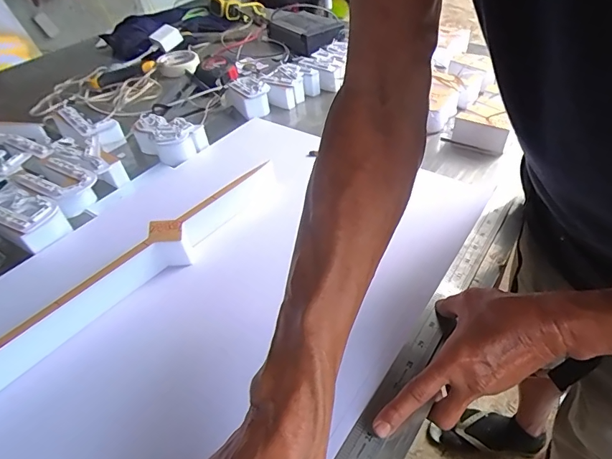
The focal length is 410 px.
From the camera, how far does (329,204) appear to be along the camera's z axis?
0.279 meters

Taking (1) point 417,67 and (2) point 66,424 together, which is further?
(2) point 66,424

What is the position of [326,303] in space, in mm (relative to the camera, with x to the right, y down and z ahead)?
(14, 47, 255)

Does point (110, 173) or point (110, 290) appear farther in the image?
point (110, 173)

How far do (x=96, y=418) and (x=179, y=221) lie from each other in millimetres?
219

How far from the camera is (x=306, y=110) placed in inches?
31.56

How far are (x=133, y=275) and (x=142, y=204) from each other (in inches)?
7.87

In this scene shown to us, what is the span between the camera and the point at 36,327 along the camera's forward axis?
0.404m

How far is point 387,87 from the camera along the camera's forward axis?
29.2 centimetres

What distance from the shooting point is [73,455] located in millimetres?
408

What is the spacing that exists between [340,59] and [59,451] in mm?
754

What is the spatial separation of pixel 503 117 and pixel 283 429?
1.775ft

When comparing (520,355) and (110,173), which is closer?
(520,355)

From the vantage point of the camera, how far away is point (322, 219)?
27.8 cm

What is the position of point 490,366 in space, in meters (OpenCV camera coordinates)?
(0.151, 0.111, 0.320)

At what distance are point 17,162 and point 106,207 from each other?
164 mm

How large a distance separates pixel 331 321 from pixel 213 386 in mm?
304

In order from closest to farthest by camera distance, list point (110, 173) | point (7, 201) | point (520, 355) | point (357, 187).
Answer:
point (357, 187) → point (520, 355) → point (7, 201) → point (110, 173)

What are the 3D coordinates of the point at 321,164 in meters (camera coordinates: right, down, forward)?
(0.012, -0.047, 0.295)

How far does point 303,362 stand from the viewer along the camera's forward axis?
24.1cm

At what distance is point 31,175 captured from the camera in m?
0.609

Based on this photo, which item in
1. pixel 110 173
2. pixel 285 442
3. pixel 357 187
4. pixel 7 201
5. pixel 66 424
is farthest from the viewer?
pixel 110 173

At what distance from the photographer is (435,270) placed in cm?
45.5
